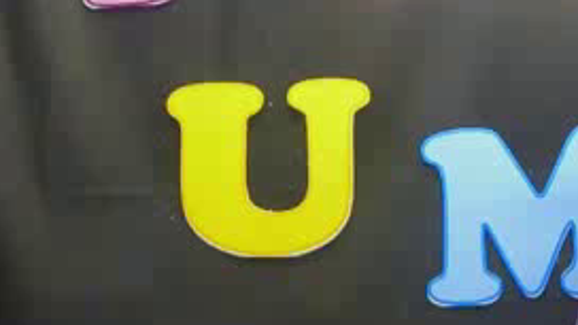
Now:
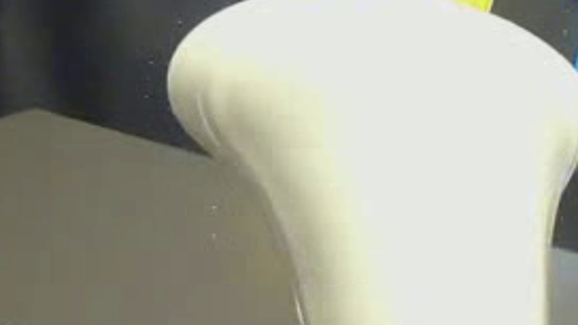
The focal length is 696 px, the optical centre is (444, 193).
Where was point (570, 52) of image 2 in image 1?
[435, 216]
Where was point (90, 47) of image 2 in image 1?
[4, 304]
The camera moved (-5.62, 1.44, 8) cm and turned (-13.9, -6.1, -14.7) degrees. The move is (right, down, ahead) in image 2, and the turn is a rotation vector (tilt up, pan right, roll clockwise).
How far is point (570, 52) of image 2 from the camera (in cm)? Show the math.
Same point in image 1: (435, 216)
Lens distortion: too large to triangulate
Depth ≈ 94.3 cm
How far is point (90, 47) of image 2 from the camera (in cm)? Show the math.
Same point in image 1: (4, 304)
Lens distortion: too large to triangulate
Depth ≈ 91.3 cm
